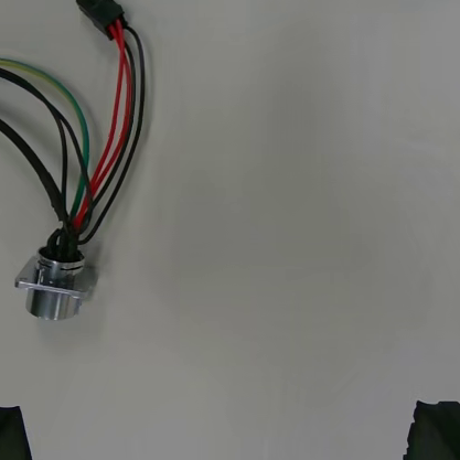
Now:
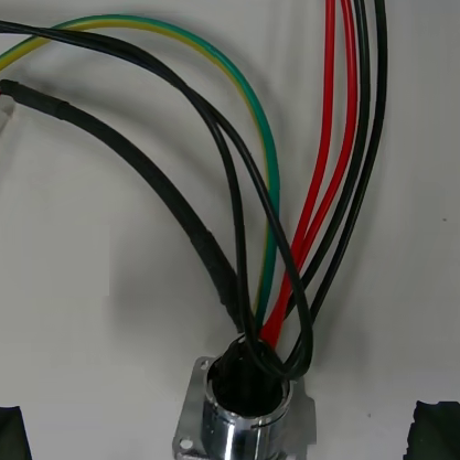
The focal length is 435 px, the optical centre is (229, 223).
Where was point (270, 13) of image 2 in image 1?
[93, 75]
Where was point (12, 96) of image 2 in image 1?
out of view
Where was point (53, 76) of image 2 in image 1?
out of view
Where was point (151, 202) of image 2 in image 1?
[15, 160]
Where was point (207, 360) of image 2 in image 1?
[38, 244]
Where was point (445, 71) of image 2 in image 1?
[169, 114]
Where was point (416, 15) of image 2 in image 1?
[159, 89]
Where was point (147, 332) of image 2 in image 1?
[1, 234]
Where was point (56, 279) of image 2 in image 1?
out of view
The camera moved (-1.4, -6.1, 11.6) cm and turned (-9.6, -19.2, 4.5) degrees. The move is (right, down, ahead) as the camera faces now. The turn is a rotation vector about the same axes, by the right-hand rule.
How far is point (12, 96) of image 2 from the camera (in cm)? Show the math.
Match in image 1: out of view, so can't triangulate
Estimated depth ~ 13.0 cm
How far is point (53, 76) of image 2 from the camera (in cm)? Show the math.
Match in image 1: out of view, so can't triangulate
Estimated depth ~ 13.2 cm
